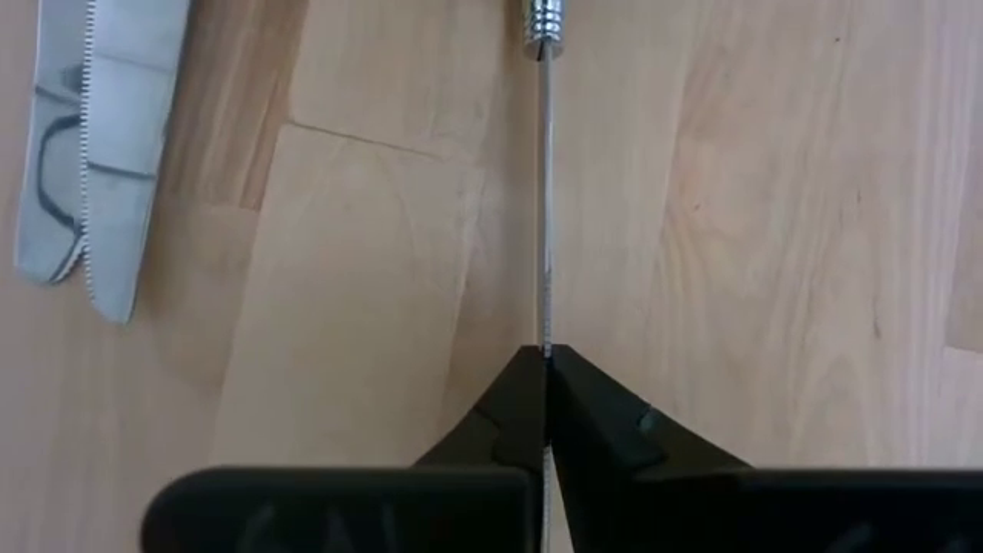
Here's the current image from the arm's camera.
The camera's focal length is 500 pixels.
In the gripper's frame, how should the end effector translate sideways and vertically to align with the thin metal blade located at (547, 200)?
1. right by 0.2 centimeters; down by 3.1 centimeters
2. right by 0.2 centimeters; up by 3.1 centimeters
2
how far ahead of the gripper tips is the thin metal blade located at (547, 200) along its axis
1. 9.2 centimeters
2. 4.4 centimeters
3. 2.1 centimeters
3
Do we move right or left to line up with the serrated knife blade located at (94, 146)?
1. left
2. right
1
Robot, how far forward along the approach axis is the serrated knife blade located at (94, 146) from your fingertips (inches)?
0.3 inches
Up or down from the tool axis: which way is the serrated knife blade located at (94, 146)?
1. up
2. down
1
